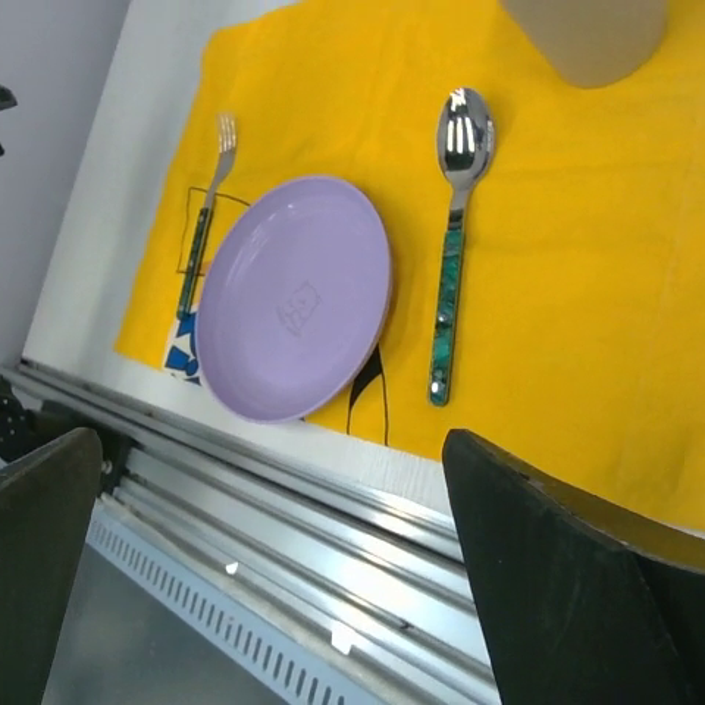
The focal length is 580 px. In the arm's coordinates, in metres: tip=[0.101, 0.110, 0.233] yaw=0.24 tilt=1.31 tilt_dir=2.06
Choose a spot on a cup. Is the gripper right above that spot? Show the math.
Cup: pixel (597, 43)
Going straight down, the gripper lands at: (550, 500)
Gap right in the picture ≈ 0.073 m
Gap up in the picture ≈ 0.232 m
Picture right, in the arm's axes = (cos(yaw), sin(yaw)) = (cos(0.24), sin(0.24)) = (0.971, 0.238)
Picture up, in the arm's axes = (-sin(yaw), cos(yaw)) = (-0.238, 0.971)
Move = gap right * picture right + gap up * picture up = 0.073 * (0.971, 0.238) + 0.232 * (-0.238, 0.971) = (0.016, 0.243) m
Goal = tip + move = (0.101, 0.110) + (0.016, 0.243) = (0.117, 0.353) m
Distance to move = sqrt(0.016^2 + 0.243^2) = 0.244 m
Lined up (within 0.02 m)? 0.244 >= 0.02, so no
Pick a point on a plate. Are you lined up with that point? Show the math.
Plate: pixel (295, 285)
Going straight down, the gripper lands at: (550, 500)
Gap right in the picture ≈ -0.175 m
Gap up in the picture ≈ 0.183 m
Picture right, in the arm's axes = (cos(yaw), sin(yaw)) = (cos(0.24), sin(0.24)) = (0.971, 0.238)
Picture up, in the arm's axes = (-sin(yaw), cos(yaw)) = (-0.238, 0.971)
Move = gap right * picture right + gap up * picture up = -0.175 * (0.971, 0.238) + 0.183 * (-0.238, 0.971) = (-0.213, 0.136) m
Goal = tip + move = (0.101, 0.110) + (-0.213, 0.136) = (-0.112, 0.246) m
Distance to move = sqrt((-0.213)^2 + 0.136^2) = 0.253 m
Lined up (within 0.02 m)? 0.253 >= 0.02, so no
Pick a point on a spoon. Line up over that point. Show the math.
Spoon: pixel (466, 125)
Going straight down, the gripper lands at: (550, 500)
Gap right in the picture ≈ -0.010 m
Gap up in the picture ≈ 0.239 m
Picture right, in the arm's axes = (cos(yaw), sin(yaw)) = (cos(0.24), sin(0.24)) = (0.971, 0.238)
Picture up, in the arm's axes = (-sin(yaw), cos(yaw)) = (-0.238, 0.971)
Move = gap right * picture right + gap up * picture up = -0.010 * (0.971, 0.238) + 0.239 * (-0.238, 0.971) = (-0.067, 0.230) m
Goal = tip + move = (0.101, 0.110) + (-0.067, 0.230) = (0.034, 0.340) m
Distance to move = sqrt((-0.067)^2 + 0.230^2) = 0.240 m
Lined up to begin with (within 0.02 m)? 0.240 >= 0.02, so no
